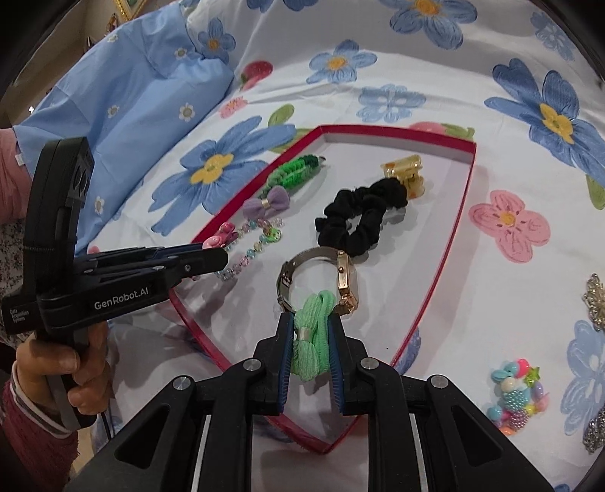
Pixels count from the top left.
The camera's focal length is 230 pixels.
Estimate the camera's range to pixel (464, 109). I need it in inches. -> 9
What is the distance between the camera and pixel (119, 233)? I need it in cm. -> 34
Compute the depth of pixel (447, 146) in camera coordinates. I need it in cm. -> 20
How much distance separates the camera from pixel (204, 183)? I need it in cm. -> 33
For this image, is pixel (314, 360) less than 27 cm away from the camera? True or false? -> true
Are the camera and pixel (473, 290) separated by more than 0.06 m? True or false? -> true
